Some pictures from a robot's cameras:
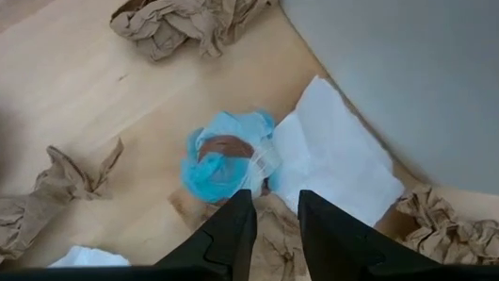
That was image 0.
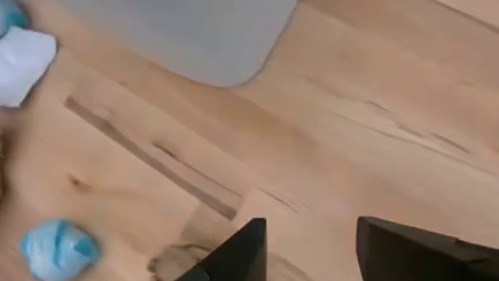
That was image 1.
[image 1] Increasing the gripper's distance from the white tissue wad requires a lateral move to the right.
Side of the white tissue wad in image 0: right.
